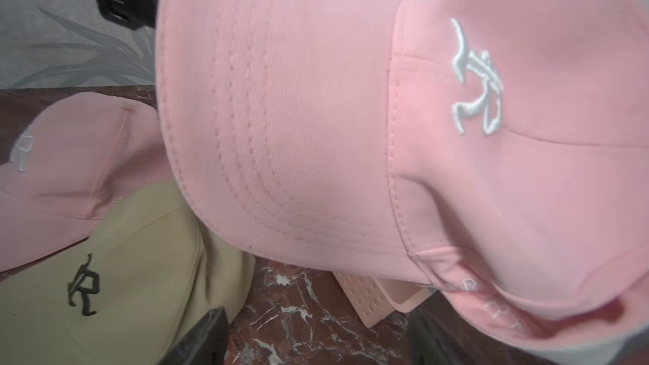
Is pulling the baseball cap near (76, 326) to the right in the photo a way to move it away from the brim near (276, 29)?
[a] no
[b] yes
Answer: [a]
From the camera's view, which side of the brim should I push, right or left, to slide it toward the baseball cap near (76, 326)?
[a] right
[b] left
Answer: [a]
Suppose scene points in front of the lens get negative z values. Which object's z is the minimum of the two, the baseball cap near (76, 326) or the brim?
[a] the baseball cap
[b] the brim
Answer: [a]
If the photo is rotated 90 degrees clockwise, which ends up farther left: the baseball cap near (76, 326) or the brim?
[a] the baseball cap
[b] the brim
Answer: [a]
